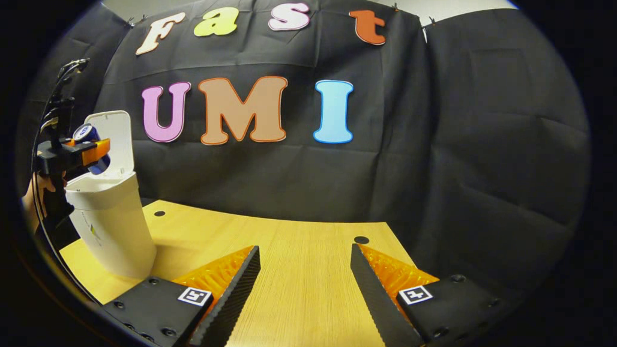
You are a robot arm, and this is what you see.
Query: Which sits in front relative to the camera, the surface at (275,315) or the surface at (381,79)?
Options: the surface at (381,79) | the surface at (275,315)
Result: the surface at (275,315)
Query: Tell me the distance between the camera and the surface at (388,250).
Options: 583mm | 859mm
Result: 583mm
Query: Estimate the real-world distance between the surface at (349,211) and the surface at (428,175).
Options: 404mm | 203mm
Result: 404mm
Query: How far away from the viewer does the surface at (349,211) sit?
Options: 810mm | 119mm | 225mm | 427mm
Result: 810mm
Query: Roughly how far is the surface at (381,79) from the surface at (388,250) in the actual scene?
Options: 1227mm | 728mm
Result: 728mm
Query: Would you say the surface at (325,283) is behind the surface at (428,175), depth-wise, from the camera's view?
Options: Yes | No
Result: No
Query: Say whether the surface at (209,179) is located less than 2000mm from the camera that shot this.
Options: No | Yes
Result: Yes
